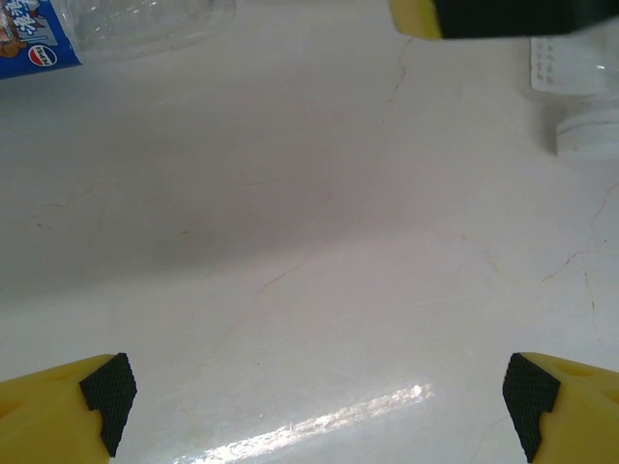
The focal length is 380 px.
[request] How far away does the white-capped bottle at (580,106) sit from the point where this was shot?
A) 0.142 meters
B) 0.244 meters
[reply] B
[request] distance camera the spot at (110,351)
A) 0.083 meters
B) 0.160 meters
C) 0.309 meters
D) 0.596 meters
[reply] B
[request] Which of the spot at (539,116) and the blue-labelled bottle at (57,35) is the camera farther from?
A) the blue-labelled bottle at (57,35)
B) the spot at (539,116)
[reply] B
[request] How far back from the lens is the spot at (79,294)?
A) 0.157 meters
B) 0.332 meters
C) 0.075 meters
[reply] A
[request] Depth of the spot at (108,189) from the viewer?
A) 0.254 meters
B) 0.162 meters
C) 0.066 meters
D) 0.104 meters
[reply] B
